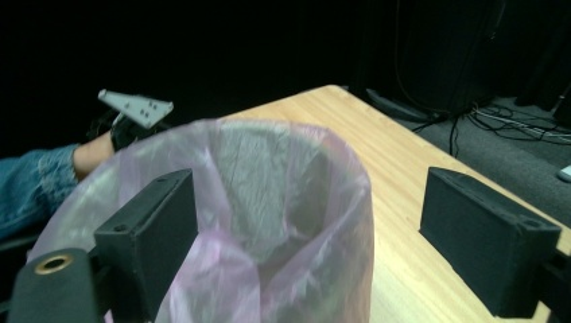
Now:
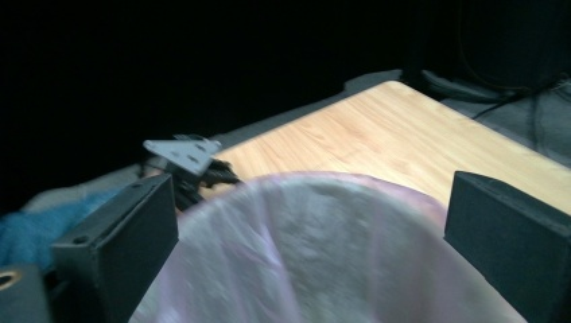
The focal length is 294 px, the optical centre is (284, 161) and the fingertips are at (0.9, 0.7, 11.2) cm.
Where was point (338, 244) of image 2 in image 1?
[263, 171]
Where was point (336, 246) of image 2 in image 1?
[261, 173]
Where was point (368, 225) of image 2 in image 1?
[287, 157]
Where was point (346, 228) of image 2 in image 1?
[271, 160]
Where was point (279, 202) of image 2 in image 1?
[220, 140]
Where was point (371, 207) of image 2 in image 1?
[290, 143]
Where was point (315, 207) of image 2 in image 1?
[248, 145]
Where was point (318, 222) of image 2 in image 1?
[249, 156]
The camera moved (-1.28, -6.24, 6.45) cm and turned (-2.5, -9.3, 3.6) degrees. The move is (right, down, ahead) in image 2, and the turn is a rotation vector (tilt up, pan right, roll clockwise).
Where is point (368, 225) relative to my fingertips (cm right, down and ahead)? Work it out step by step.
Same point in image 1: (287, 157)
Lens distortion: small
Corrected for the turn = (287, 157) rotated by (2.5, 9.3, -3.6) degrees = (335, 142)
Parallax in y = 142 − 225 = -83 px
Pixels from centre = 142 − 161 = -19 px
Depth = (focal length × move down − pixels from centre × move ahead) / parallax = (294 × (-6.24) − (-19) × 6.45) / (-83) = (-1834.56 − (-122.55)) / (-83) = -1712.01 / (-83) = 20.6 cm
Right of the camera = (x − centre x) × depth / focal length = (368 − 284) × 20.6 / 294 = 5.9 cm
Down from the camera = (y − centre y) × depth / focal length = (225 − 161) × 20.6 / 294 = 4.5 cm
Offset = (right, down, depth) − fingertips = (5.9, 4.5, 20.6) − (0.9, 0.7, 11.2) = (5.0, 3.8, 9.4) cm
Between the fingers? no
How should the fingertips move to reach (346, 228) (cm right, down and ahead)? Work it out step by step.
Same point in image 1: (271, 160)
Lens distortion: small
Corrected for the turn = (271, 160) rotated by (2.5, 9.3, -3.6) degrees = (318, 146)
Parallax in y = 146 − 228 = -82 px
Pixels from centre = 146 − 161 = -15 px
Depth = (focal length × move down − pixels from centre × move ahead) / parallax = (294 × (-6.24) − (-15) × 6.45) / (-82) = (-1834.56 − (-96.75)) / (-82) = -1737.81 / (-82) = 21.2 cm
Right of the camera = (x − centre x) × depth / focal length = (346 − 284) × 21.2 / 294 = 4.5 cm
Down from the camera = (y − centre y) × depth / focal length = (228 − 161) × 21.2 / 294 = 4.8 cm
Offset = (right, down, depth) − fingertips = (4.5, 4.8, 21.2) − (0.9, 0.7, 11.2) = (3.6, 4.1, 10.0) cm
Between the fingers? no
